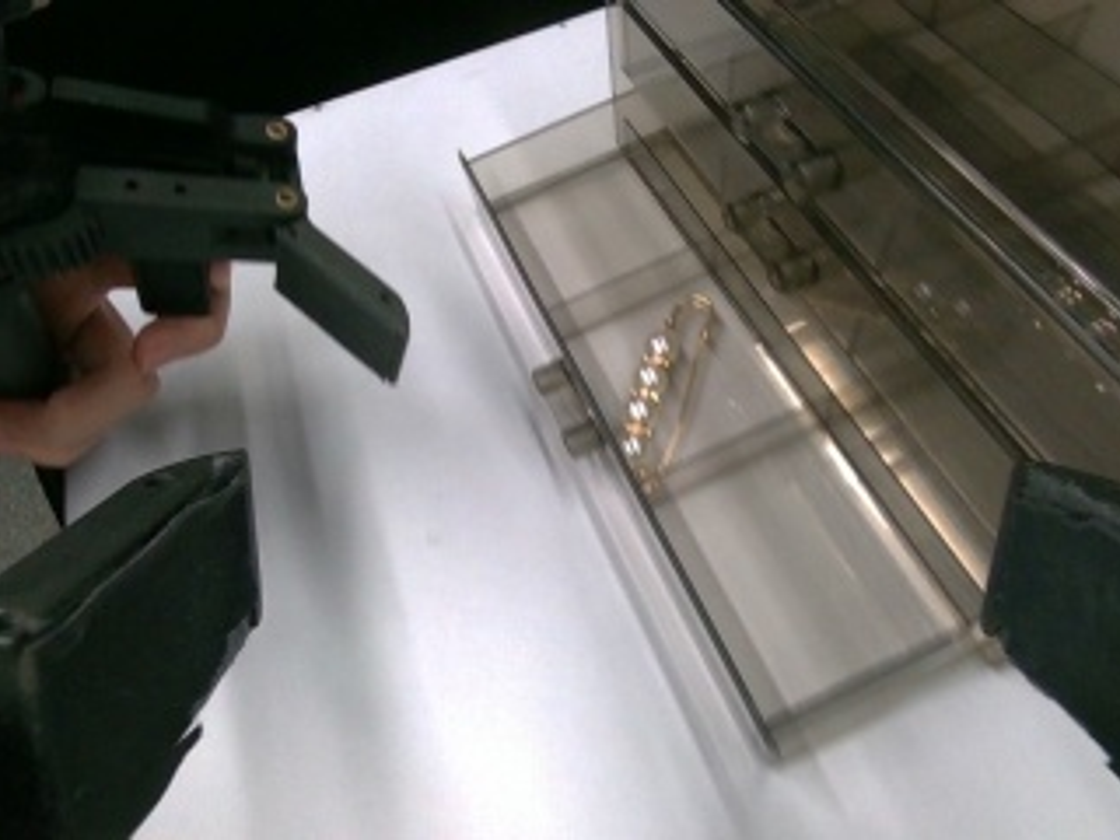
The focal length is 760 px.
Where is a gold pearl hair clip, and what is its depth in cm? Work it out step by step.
Location: (670, 362)
Edge pixels: (636, 381), (692, 399)
Span in the image = √((692 − 636)² + (399 − 381)²) = 59 px
Actual span ≈ 2.0 cm
Distance = focal length × actual span / span in the image = 760 × 2.0 / 59 = 25.8 cm
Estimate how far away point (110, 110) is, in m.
0.181
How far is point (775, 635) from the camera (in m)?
0.211
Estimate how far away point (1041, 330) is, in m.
0.141
